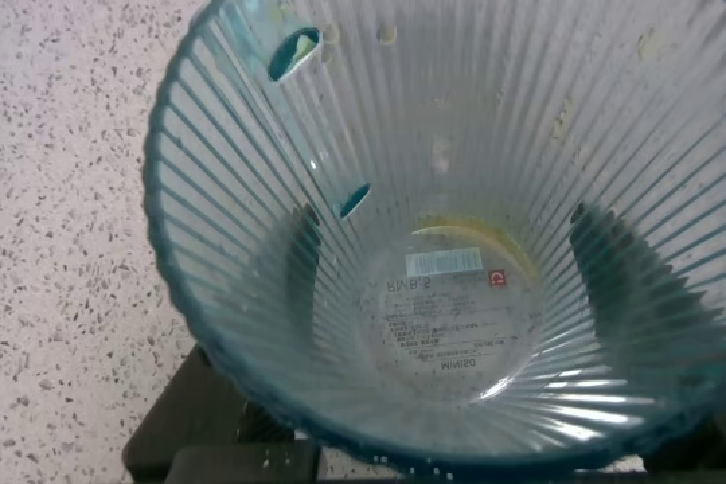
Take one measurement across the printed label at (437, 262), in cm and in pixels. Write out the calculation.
True size: about 2.7 cm
Opposite edges: (406, 265), (481, 258)
Size in the image = sqrt((481 - 406)^2 + (265 - 258)^2) = 75 px
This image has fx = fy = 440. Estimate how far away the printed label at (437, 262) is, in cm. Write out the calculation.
Depth = focal length * true size / size in the image = 440 * 2.7 / 75 = 15.8 cm
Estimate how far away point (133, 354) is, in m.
0.18
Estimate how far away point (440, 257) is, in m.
0.15
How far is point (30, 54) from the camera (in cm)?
21.0
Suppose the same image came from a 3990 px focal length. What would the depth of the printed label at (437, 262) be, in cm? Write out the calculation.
Depth = focal length * true size / size in the image = 3990 * 2.7 / 75 = 143.6 cm
